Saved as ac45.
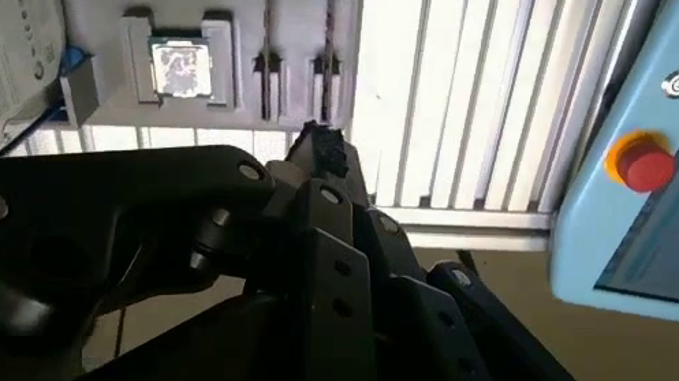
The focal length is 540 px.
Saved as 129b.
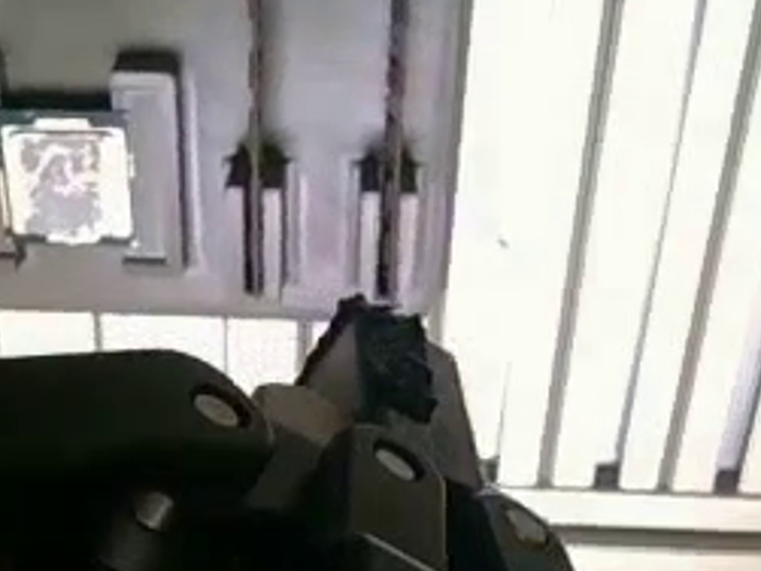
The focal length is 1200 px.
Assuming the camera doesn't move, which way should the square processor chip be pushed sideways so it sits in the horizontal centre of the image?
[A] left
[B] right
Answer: [B] right
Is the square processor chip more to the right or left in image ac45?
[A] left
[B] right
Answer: [A] left
